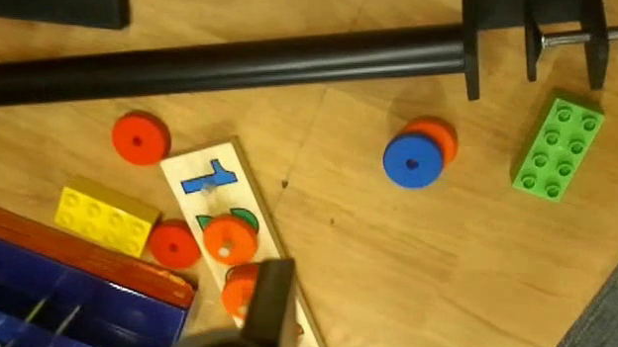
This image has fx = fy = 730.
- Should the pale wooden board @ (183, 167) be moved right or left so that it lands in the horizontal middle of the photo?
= right
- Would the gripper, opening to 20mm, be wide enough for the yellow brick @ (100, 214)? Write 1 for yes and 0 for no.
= 0
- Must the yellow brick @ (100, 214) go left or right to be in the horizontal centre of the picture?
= right
